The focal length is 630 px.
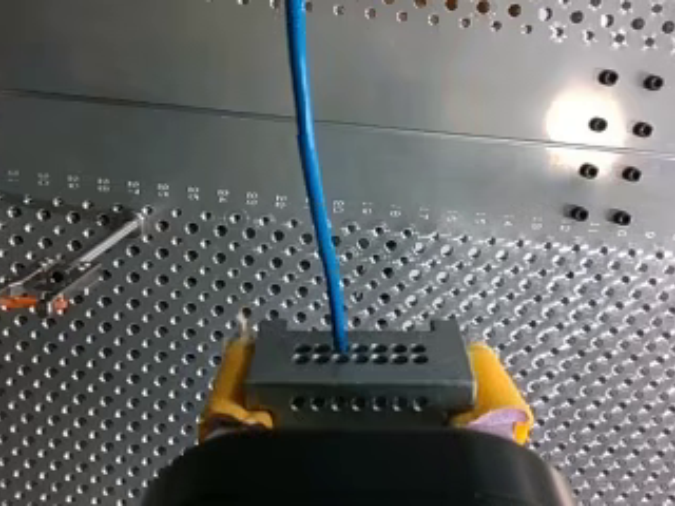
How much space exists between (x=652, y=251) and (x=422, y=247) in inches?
6.40

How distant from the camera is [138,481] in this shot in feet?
1.65

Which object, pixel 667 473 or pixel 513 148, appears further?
pixel 667 473

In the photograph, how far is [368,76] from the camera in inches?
16.39

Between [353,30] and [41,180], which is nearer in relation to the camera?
[353,30]

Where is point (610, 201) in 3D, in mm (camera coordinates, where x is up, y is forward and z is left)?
(36, 437, -189)

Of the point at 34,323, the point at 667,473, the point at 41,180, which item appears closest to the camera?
the point at 41,180

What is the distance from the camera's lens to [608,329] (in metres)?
0.46

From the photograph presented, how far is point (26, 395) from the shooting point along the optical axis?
1.592 ft

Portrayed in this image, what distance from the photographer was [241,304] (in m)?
0.46

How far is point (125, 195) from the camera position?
440mm

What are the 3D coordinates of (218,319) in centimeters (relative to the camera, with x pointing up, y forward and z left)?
(-4.9, 46.5, 8.7)

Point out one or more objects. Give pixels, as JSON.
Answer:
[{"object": "blue cable", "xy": [315, 180]}, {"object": "connector", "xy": [361, 372]}]

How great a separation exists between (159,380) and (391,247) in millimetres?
202

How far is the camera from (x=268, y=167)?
43.4cm

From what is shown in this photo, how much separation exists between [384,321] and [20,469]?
12.18 inches

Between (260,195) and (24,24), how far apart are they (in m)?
0.18

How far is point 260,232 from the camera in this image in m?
0.45
